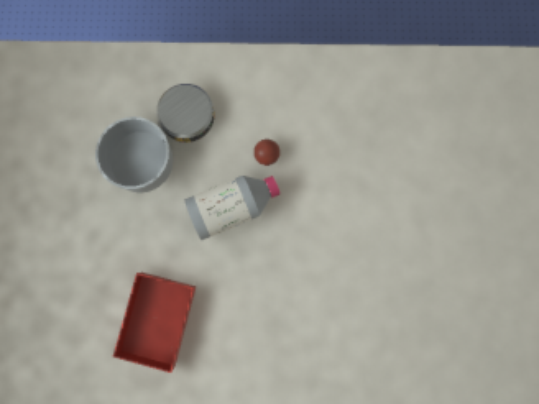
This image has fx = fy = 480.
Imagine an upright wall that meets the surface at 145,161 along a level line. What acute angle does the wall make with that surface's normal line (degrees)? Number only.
0
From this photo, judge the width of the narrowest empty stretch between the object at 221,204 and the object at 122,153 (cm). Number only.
4.5
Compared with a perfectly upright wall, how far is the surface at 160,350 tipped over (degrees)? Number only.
89
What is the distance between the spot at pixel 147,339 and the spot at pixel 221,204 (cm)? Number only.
22.5
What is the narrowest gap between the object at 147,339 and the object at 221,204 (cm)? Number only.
6.5
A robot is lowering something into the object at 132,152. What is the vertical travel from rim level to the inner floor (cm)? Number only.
5.8
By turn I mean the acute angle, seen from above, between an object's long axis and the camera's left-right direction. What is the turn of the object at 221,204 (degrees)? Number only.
23
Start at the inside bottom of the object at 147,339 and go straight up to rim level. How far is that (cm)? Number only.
3.6
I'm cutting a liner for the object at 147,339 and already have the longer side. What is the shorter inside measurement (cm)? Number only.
7.9
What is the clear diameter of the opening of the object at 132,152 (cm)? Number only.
9.7
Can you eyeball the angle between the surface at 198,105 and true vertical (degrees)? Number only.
90
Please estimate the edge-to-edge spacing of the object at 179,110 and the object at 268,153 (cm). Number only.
7.4
